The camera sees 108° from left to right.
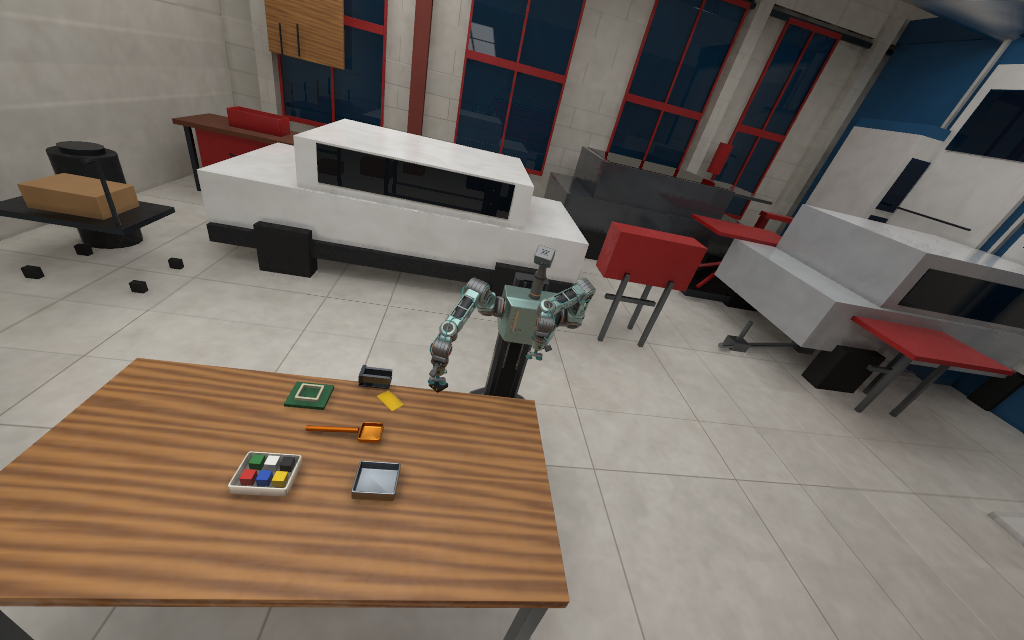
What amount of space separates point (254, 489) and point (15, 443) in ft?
6.528

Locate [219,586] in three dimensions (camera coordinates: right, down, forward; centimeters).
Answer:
(-81.7, 74.5, 105.0)

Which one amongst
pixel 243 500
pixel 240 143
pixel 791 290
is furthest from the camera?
pixel 240 143

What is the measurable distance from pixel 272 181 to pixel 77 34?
259.9cm

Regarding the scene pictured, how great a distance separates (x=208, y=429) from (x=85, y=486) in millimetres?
329

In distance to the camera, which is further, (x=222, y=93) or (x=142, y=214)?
(x=222, y=93)

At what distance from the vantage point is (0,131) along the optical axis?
330.8 centimetres

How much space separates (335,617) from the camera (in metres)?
1.715

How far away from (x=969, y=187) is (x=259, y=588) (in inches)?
347.38

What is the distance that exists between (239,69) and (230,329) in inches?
223.71

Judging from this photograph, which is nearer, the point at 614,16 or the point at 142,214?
the point at 142,214

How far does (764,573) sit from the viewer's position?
7.716 ft

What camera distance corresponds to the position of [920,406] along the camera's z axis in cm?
463.4

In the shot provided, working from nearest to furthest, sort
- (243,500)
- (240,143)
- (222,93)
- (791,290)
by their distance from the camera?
(243,500) → (791,290) → (240,143) → (222,93)

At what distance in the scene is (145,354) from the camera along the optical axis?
2.715 m

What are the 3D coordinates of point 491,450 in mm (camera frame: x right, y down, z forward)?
(-89, 569, 1637)

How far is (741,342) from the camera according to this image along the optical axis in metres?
4.758

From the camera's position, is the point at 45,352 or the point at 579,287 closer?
the point at 579,287

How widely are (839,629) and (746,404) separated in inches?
78.19

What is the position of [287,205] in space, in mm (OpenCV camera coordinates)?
(-2228, -1136, 3728)

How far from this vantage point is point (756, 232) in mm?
5925

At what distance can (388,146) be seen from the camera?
3951 millimetres

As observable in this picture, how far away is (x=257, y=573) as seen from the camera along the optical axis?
109.3cm
